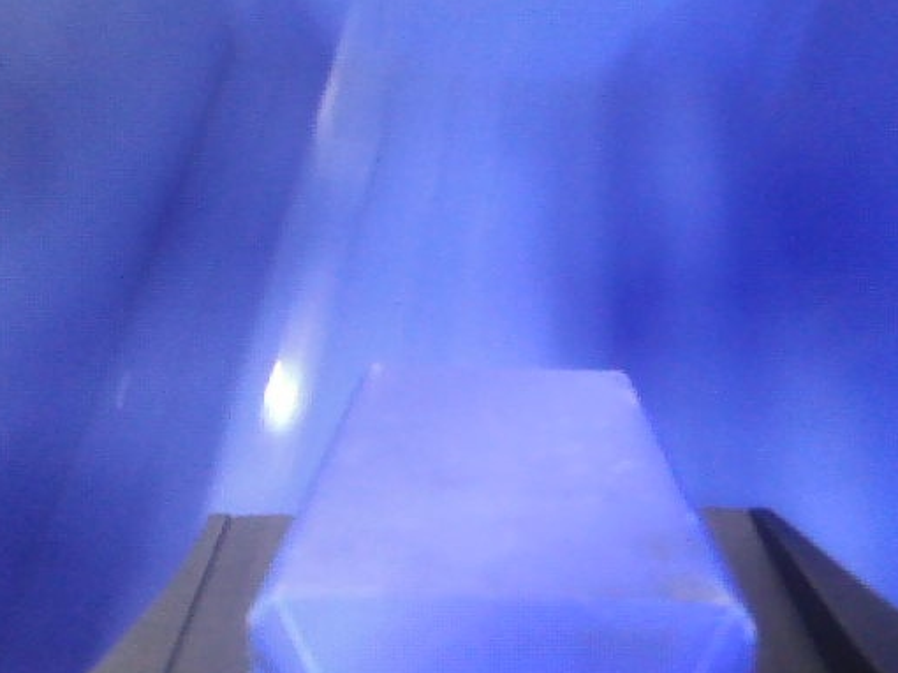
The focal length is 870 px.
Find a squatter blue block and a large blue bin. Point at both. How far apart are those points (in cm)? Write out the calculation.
Squatter blue block: pixel (495, 605), depth ≈ 7.1 cm
Large blue bin: pixel (738, 173), depth ≈ 43.8 cm
Gap in the image plane ≈ 16.0 cm
Depth gap = 43.8 - 7.1 = 36.7 cm
Total distance = √(gap in the image plane² + depth gap²) = √(16.0² + 36.7²) = 40.0 cm
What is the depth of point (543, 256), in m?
0.41
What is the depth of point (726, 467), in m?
0.35
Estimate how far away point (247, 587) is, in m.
0.09
